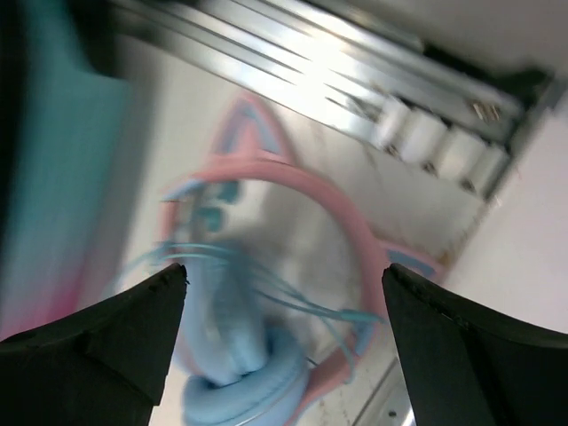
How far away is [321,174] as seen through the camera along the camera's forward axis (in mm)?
236

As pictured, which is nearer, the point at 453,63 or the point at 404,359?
the point at 404,359

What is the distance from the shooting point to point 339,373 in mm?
259

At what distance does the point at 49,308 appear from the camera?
232mm

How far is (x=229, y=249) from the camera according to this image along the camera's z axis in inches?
9.68

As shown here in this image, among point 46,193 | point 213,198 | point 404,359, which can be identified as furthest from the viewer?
point 213,198

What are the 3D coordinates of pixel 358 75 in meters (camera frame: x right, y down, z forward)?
(0.045, -0.090, 0.223)

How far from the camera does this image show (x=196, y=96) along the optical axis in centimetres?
23.2

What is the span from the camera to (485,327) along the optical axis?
0.256 feet

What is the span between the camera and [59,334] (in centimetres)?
7.5

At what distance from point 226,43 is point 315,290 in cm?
18.0

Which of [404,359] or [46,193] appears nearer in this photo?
[404,359]

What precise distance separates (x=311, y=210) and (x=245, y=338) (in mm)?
95

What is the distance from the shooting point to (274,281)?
25.9 cm

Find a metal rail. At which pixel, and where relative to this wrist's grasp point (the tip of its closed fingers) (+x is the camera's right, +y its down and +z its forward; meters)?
(355,80), offset (0.045, -0.110, 0.075)

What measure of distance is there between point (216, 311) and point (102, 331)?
0.483ft

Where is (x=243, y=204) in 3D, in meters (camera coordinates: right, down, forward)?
(-0.032, -0.008, 0.247)

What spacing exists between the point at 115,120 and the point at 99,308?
6.91 inches
